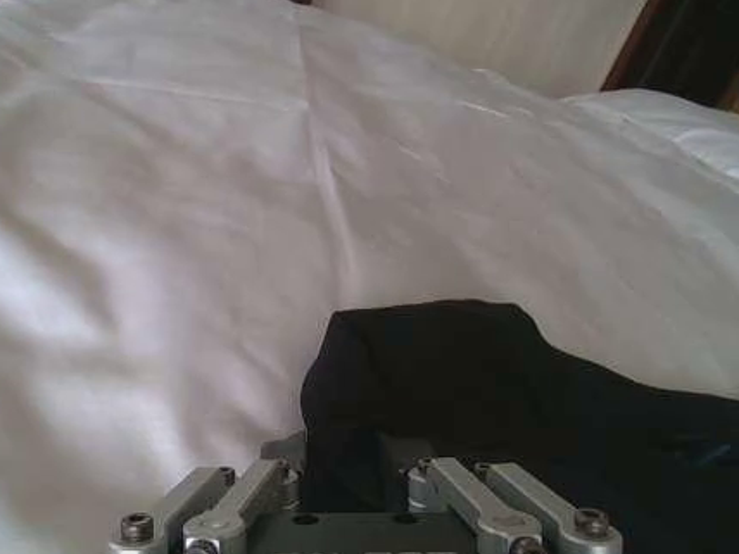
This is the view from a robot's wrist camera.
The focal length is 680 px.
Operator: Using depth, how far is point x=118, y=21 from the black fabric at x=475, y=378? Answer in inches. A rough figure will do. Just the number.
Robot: 22
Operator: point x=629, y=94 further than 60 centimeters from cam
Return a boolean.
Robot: true
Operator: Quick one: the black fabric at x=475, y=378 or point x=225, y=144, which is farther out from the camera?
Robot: point x=225, y=144
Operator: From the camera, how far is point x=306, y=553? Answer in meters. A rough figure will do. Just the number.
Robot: 0.13
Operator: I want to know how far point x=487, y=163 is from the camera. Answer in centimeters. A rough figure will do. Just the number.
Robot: 63
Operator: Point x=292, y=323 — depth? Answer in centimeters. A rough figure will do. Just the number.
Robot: 27
